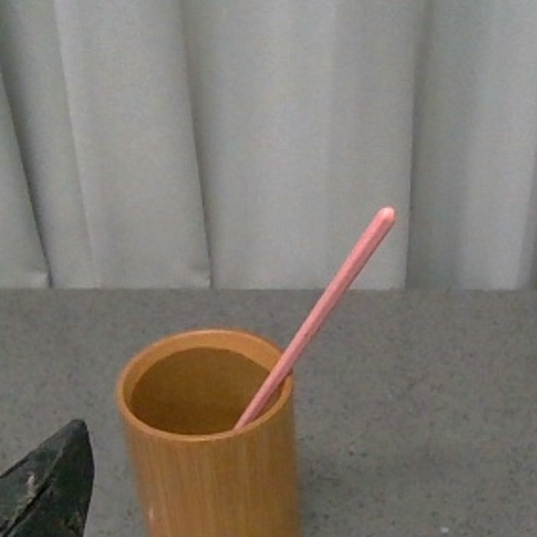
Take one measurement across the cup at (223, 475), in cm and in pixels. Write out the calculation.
Actual span ≈ 7.4 cm
Endpoints: (137, 480), (295, 472)
Span in pixels = √((295 − 137)² + (480 − 472)²) = 158 px
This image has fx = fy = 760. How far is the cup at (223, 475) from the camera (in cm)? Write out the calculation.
Distance = focal length × actual span / span in pixels = 760 × 7.4 / 158 = 35.6 cm
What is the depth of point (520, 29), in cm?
55.4
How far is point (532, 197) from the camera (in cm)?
61.9
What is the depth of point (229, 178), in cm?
61.7
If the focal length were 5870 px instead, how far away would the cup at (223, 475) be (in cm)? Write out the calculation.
Distance = focal length × actual span / span in pixels = 5870 × 7.4 / 158 = 274.9 cm
